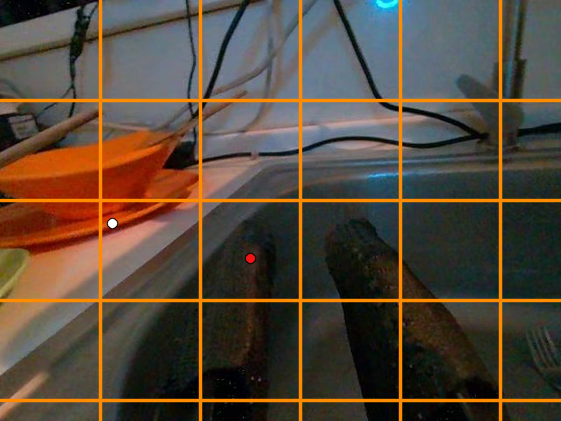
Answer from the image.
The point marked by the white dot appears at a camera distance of 31.3 centimetres.
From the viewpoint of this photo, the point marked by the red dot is 8.1 centimetres away.
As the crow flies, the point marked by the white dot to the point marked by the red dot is 27.2 centimetres.
